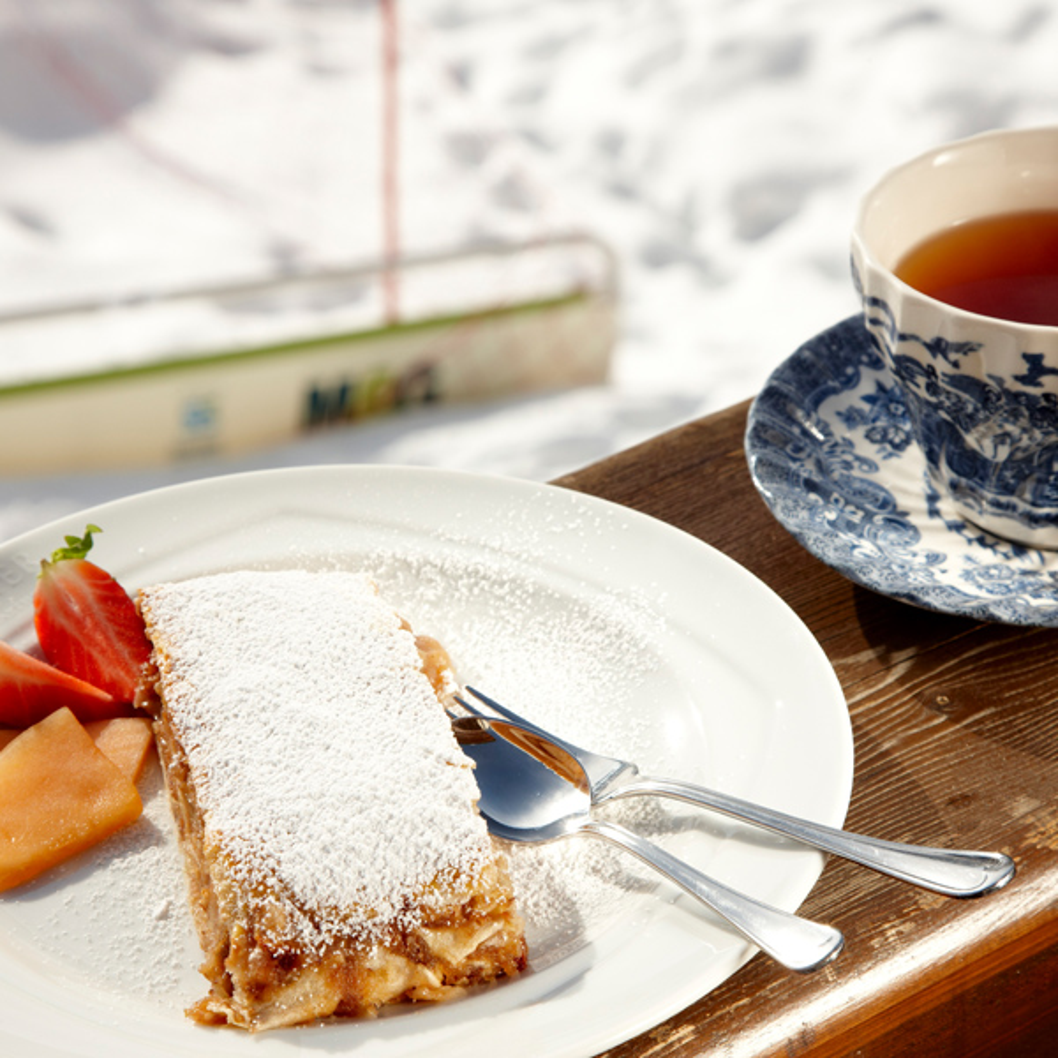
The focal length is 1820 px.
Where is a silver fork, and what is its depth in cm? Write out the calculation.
Position in the image: (799, 829)
Edges: (455, 697), (1000, 887)
Apparent span = √((1000 - 455)² + (887 - 697)²) = 577 px
True span ≈ 13.3 cm
Distance = focal length × true span / apparent span = 1820 × 13.3 / 577 = 42.0 cm
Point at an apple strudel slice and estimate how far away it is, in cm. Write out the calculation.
Position in the image: (320, 801)
Edges: (235, 572), (394, 998)
Apparent span = √((394 - 235)² + (998 - 572)²) = 455 px
True span ≈ 10.5 cm
Distance = focal length × true span / apparent span = 1820 × 10.5 / 455 = 42.0 cm
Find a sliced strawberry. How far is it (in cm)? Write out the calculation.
Position in the image: (89, 621)
Edges: (57, 551), (127, 700)
Apparent span = √((127 - 57)² + (700 - 551)²) = 165 px
True span ≈ 4.5 cm
Distance = focal length × true span / apparent span = 1820 × 4.5 / 165 = 49.6 cm
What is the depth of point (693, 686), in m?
0.477
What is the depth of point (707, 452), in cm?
59.2
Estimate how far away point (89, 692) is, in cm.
48.5
